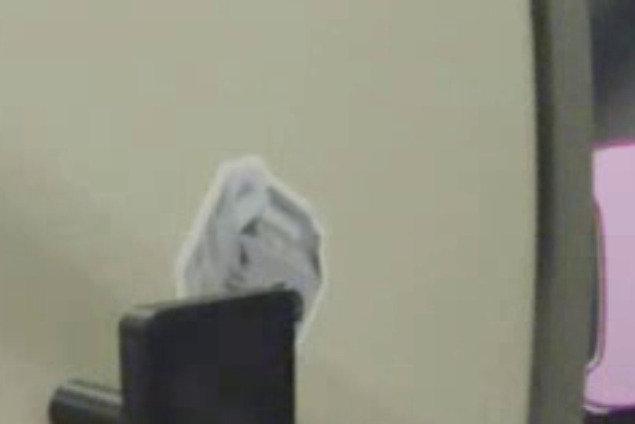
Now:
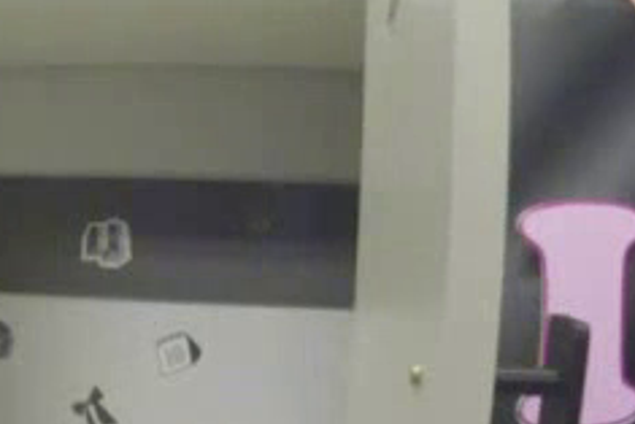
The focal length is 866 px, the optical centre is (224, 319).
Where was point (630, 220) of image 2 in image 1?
out of view
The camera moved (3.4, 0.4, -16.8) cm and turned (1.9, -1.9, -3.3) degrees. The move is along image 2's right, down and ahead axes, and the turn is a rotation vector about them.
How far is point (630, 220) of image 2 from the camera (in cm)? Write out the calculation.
In image 1: out of view, so can't triangulate
Estimated depth ≈ 97.7 cm
